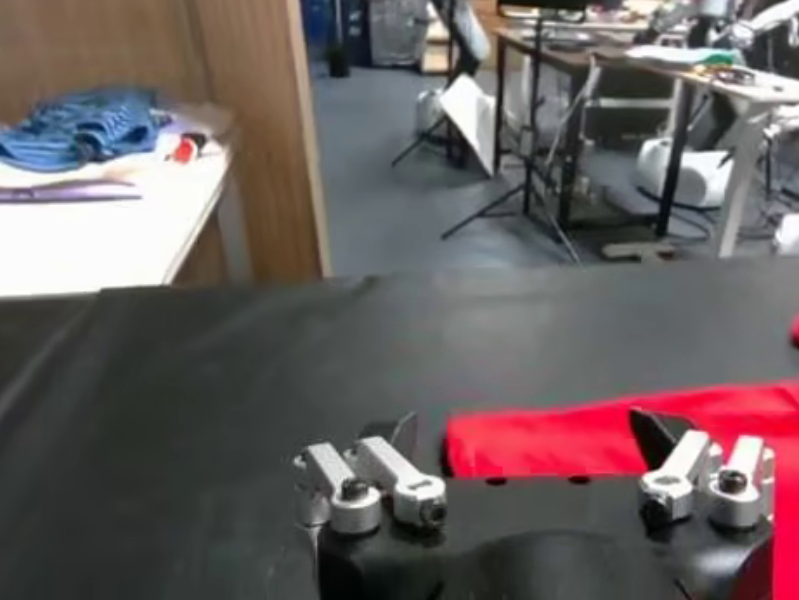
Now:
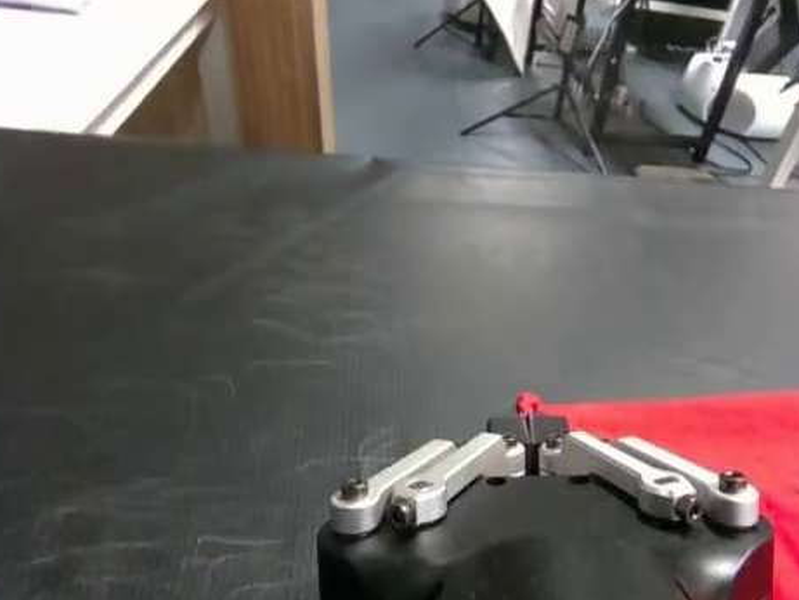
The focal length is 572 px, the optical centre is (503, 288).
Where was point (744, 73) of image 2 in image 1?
[688, 153]
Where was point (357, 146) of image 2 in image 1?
[351, 264]
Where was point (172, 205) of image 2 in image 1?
[233, 328]
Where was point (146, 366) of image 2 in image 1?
[236, 424]
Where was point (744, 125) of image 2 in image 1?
[698, 197]
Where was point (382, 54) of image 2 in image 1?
[363, 175]
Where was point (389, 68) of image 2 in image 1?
[371, 186]
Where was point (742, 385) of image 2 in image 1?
[611, 397]
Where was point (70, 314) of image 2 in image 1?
[185, 400]
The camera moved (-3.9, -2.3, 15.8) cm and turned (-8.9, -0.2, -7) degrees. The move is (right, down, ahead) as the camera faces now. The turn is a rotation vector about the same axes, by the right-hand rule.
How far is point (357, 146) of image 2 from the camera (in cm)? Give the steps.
Match in image 1: (351, 264)
Lens distortion: small
Without the rotation = (351, 264) rotated by (8.9, 0.2, 7) degrees = (360, 155)
Parallax in y = 155 − 146 = 9 px, too small to triangulate
Depth ≈ 206.8 cm
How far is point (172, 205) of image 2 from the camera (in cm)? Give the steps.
Match in image 1: (233, 328)
Lens distortion: small
Without the rotation = (233, 328) rotated by (8.9, 0.2, 7) degrees = (236, 206)
Parallax in x = 236 − 172 = 64 px
Pixels from centre = 236 − 503 = -267 px
Depth = (focal length × move right − pixels from centre × move ahead) / parallax = (572 × (-3.9) − (-267) × 15.8) / 64 = (-2230.8 − (-4218.6)) / 64 = 1987.8 / 64 = 31.1 cm
